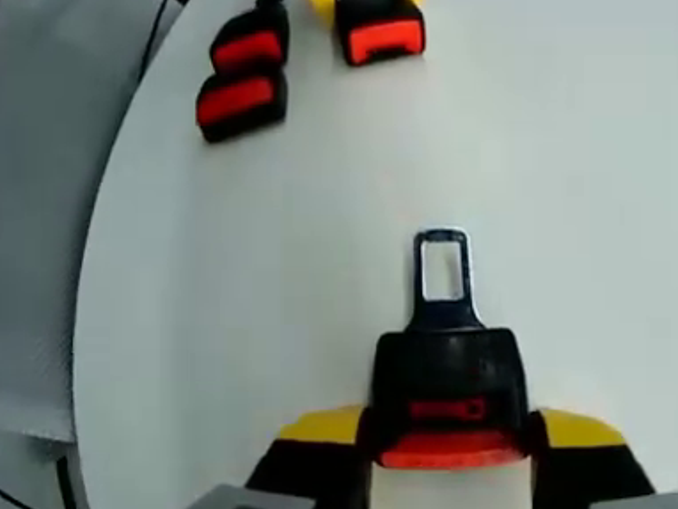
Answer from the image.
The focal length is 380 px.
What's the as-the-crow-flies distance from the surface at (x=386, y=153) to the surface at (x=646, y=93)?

180 millimeters

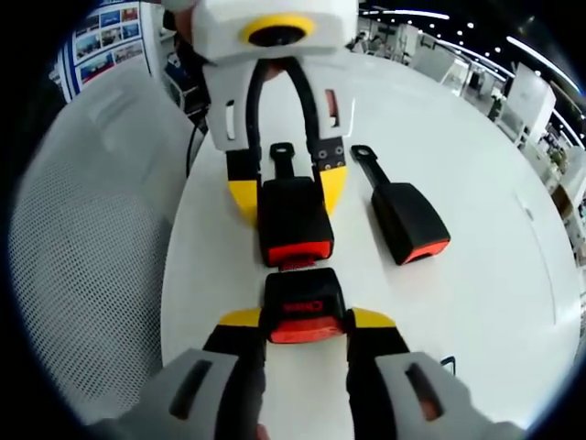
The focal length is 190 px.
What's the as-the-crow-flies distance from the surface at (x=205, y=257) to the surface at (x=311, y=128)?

130 millimeters

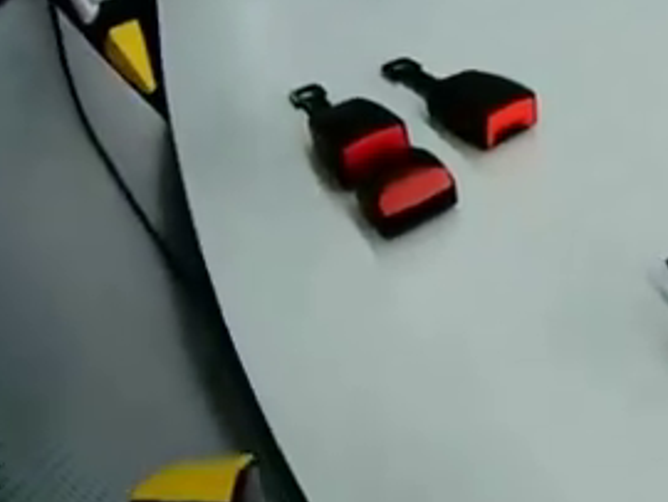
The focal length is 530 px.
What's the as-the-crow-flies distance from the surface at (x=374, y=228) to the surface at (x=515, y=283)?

90 millimeters

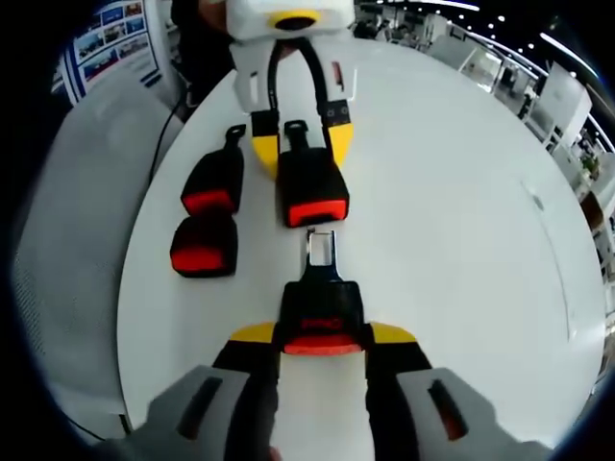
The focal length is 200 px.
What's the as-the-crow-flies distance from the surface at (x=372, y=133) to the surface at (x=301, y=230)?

167 millimeters

